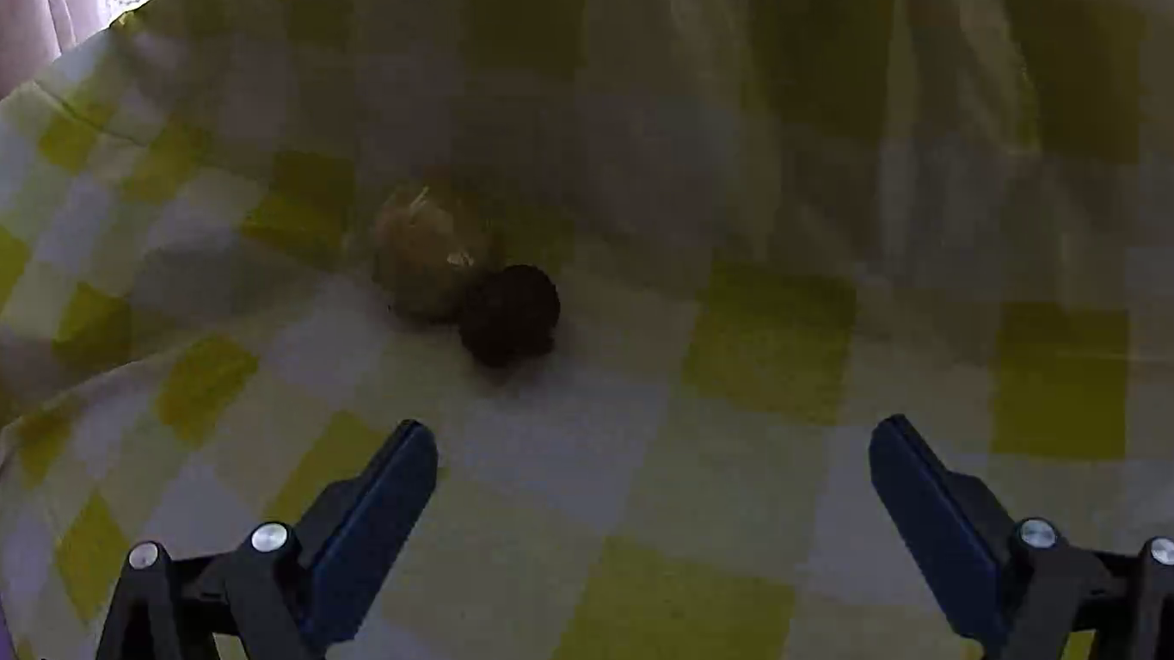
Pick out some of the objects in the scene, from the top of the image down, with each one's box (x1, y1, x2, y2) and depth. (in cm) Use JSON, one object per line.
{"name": "yellow onion", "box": [373, 187, 495, 321], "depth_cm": 19.5}
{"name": "dark brown ball", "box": [458, 265, 560, 367], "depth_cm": 17.9}

